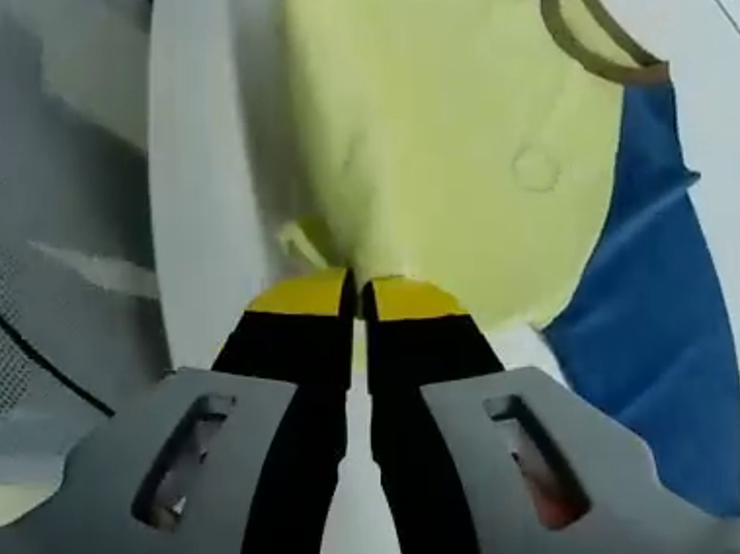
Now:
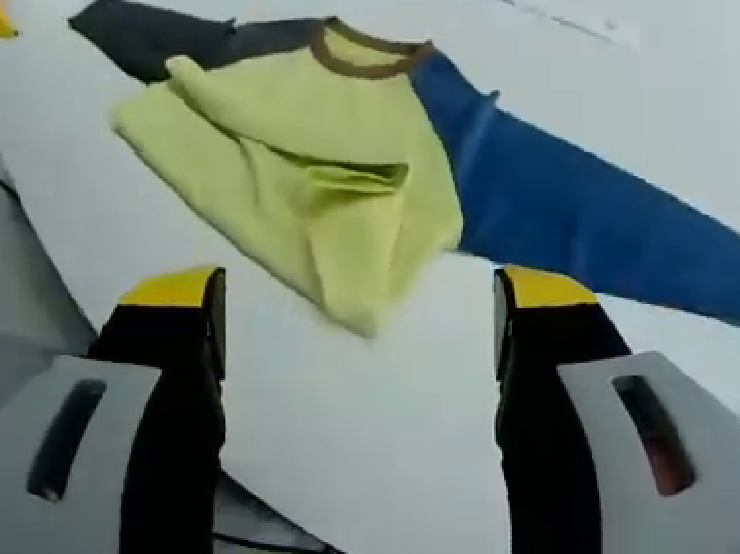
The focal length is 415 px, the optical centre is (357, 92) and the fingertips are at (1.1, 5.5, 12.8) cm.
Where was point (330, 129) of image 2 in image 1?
[509, 102]
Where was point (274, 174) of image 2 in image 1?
[408, 119]
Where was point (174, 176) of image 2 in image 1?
[314, 64]
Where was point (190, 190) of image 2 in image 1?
[320, 88]
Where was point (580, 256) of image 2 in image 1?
[633, 406]
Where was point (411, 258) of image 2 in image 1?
[493, 316]
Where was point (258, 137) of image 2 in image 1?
[425, 67]
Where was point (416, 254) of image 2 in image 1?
[500, 315]
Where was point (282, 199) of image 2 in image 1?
[395, 152]
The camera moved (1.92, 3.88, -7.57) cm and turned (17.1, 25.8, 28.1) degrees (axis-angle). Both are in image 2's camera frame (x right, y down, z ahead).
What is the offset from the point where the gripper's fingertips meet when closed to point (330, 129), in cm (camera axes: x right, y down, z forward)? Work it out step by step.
In image 1: (509, 102)
Lens distortion: small
Corrected for the turn = (509, 102) rotated by (-17.1, -25.8, -28.1) degrees = (341, 196)
Shift in y = 196 - 129 = 67 px
Pixels from centre = 196 - 92 = 104 px
Depth = (focal length * move down - pixels from centre * move ahead) / shift = (415 * 3.88 - 104 * (-7.57)) / 67 = (1610.2 - (-787.28)) / 67 = 2397.48 / 67 = 35.8 cm
Right of the camera = (x - centre x) * depth / focal length = (330 - 357) * 35.8 / 415 = -2.3 cm
Down from the camera = (y - centre y) * depth / focal length = (129 - 92) * 35.8 / 415 = 3.2 cm
Offset = (right, down, depth) - fingertips = (-2.3, 3.2, 35.8) - (1.1, 5.5, 12.8) = (-3.4, -2.3, 23.0) cm
Between the fingers? no
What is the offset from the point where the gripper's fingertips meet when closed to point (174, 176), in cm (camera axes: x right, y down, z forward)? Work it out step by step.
In image 1: (314, 64)
Lens distortion: too large to triangulate
Estimated depth ~ 33.1 cm
Right of the camera ~ -15.9 cm
Down from the camera ~ 7.4 cm
Offset = (right, down, depth) - fingertips = (-15.9, 7.4, 33.1) - (1.1, 5.5, 12.8) = (-17.0, 1.9, 20.3) cm
Between the fingers? no
